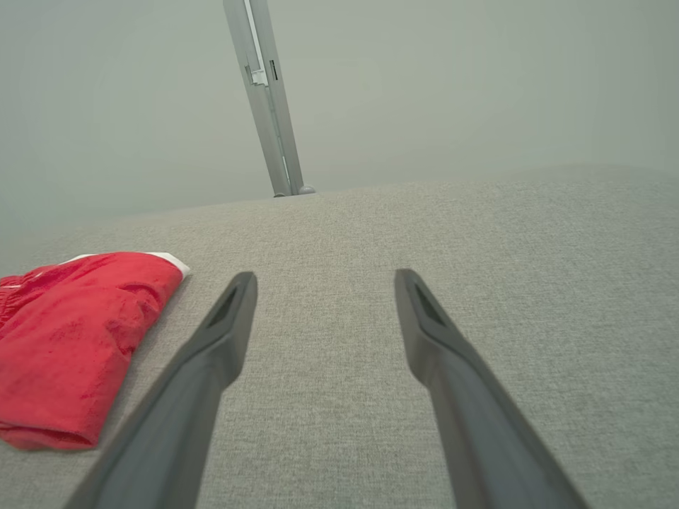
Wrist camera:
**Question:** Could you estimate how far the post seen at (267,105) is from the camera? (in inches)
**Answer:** About 27.6 inches from the camera.

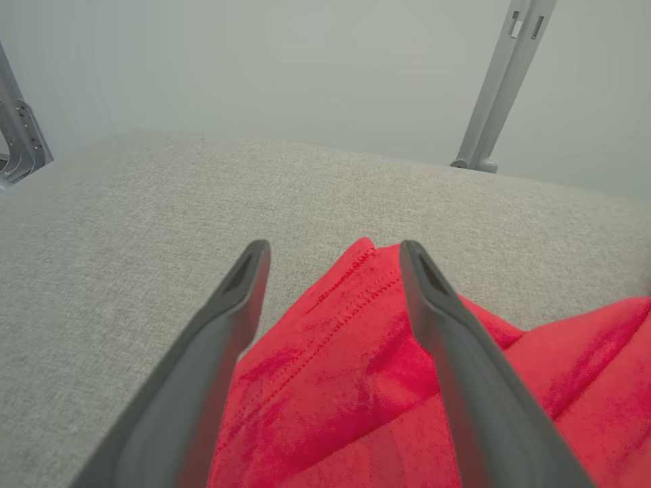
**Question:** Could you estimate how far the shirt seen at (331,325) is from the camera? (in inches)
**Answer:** About 7.1 inches from the camera.

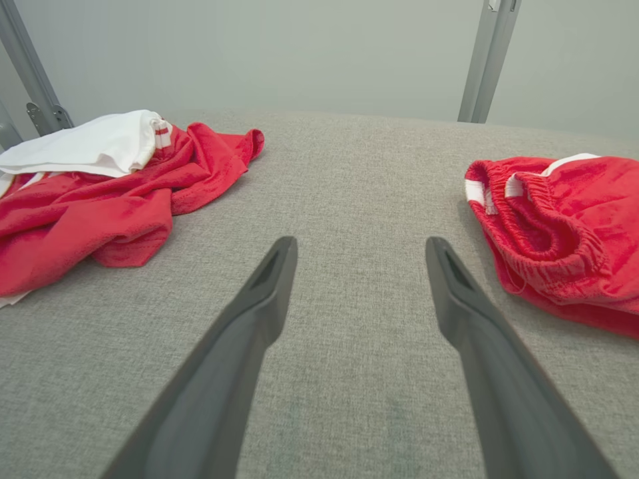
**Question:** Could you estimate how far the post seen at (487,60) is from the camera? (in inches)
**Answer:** About 24.3 inches from the camera.

